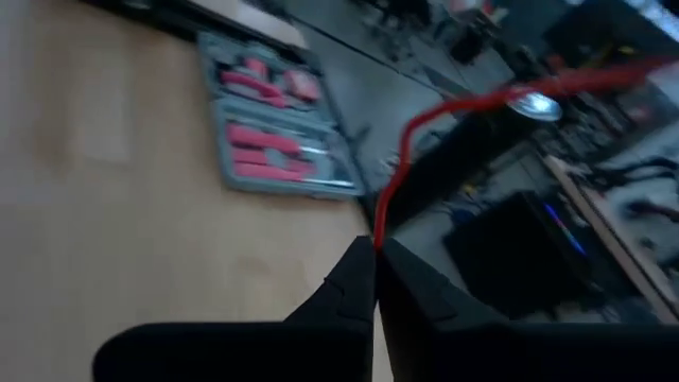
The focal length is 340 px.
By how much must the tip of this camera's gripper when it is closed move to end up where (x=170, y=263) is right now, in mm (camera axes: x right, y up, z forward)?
(-160, -43, 187)

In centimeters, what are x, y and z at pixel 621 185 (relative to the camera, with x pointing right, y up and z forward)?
(196.1, 5.5, 239.5)

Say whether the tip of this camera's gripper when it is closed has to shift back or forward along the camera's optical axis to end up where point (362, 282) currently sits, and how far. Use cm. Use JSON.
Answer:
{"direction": "back", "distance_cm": 3.7}

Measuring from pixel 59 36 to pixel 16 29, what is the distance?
0.032 m

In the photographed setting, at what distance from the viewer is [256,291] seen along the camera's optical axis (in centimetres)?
33.3

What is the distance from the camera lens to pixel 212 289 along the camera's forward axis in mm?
308

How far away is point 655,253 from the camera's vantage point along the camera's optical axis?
7.233 ft

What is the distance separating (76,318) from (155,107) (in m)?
0.232

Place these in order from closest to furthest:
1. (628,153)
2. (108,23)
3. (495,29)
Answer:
(108,23) → (628,153) → (495,29)

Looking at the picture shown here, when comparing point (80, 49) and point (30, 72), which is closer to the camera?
point (30, 72)

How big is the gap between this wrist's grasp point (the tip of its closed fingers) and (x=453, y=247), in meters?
2.153

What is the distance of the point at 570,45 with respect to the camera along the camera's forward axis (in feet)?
7.035

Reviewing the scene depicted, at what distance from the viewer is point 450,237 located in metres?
2.141

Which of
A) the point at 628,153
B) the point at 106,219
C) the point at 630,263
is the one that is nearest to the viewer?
the point at 106,219

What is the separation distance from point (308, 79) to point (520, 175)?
2953 millimetres

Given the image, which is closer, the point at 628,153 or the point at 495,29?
the point at 628,153

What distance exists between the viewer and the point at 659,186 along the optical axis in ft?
7.821

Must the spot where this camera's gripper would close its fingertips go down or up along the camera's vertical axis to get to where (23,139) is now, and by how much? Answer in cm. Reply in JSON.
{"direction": "up", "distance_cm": 6.2}

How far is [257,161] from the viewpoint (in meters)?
0.403

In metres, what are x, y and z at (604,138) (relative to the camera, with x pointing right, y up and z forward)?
(2.978, 0.620, 3.875)

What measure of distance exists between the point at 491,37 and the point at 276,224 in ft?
16.654

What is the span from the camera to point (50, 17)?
35.7 cm

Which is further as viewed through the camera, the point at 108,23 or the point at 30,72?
the point at 108,23

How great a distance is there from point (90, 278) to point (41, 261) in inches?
1.27

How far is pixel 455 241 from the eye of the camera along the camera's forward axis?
211.6 centimetres

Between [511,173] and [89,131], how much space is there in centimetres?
321.5

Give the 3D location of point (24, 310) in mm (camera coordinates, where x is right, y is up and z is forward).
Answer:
(-208, -77, 223)
